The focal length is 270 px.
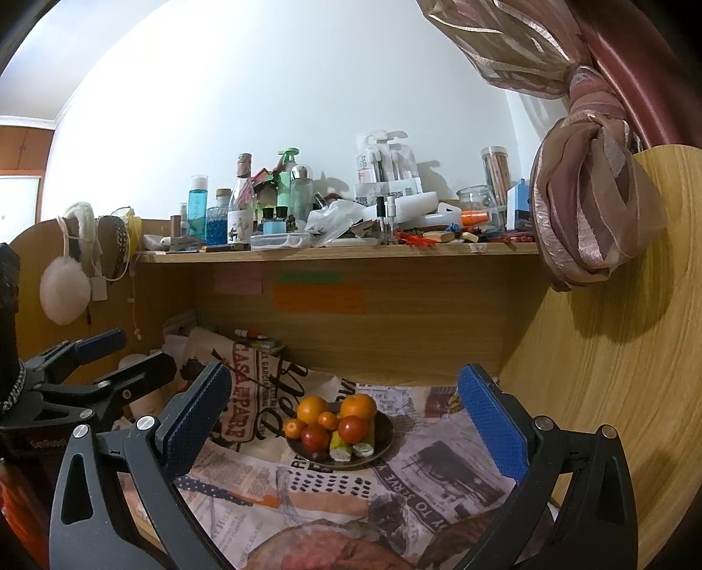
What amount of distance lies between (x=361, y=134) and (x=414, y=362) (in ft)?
1.62

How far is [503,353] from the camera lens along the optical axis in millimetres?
500

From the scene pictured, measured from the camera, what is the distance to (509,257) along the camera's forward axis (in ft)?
1.58

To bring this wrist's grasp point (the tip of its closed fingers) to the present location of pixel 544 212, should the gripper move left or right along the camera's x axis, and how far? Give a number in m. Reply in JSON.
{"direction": "right", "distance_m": 0.152}

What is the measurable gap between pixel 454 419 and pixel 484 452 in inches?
4.85

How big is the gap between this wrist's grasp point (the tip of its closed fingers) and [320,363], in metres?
0.51

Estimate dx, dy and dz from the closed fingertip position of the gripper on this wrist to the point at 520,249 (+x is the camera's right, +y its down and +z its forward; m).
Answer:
(0.225, -0.089, 0.161)

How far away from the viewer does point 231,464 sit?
0.35 m

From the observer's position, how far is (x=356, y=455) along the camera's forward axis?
38.6cm

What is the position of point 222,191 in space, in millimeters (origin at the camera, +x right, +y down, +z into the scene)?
(-220, -180, 437)

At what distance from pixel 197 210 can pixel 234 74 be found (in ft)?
1.56

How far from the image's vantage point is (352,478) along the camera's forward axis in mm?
338

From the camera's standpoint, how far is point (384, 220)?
0.34 meters

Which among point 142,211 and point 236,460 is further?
point 142,211

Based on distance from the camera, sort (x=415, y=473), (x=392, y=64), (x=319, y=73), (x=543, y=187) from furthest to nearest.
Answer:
(x=319, y=73)
(x=392, y=64)
(x=415, y=473)
(x=543, y=187)

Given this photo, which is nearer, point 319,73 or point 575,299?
point 575,299

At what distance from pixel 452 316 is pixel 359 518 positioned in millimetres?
422

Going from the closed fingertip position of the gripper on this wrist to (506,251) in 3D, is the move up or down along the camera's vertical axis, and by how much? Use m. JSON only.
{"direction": "up", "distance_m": 0.086}

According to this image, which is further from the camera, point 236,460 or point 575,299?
point 236,460

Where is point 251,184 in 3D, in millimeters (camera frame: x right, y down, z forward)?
(-157, -182, 423)

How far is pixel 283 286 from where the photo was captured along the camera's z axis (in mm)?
609

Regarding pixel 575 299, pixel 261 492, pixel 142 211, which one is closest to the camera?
pixel 575 299

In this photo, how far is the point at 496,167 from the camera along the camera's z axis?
1.319ft

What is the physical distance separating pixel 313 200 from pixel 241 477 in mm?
486

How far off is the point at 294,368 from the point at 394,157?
466mm

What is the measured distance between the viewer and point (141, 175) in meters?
0.69

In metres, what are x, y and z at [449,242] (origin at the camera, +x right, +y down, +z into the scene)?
(0.132, -0.059, 0.315)
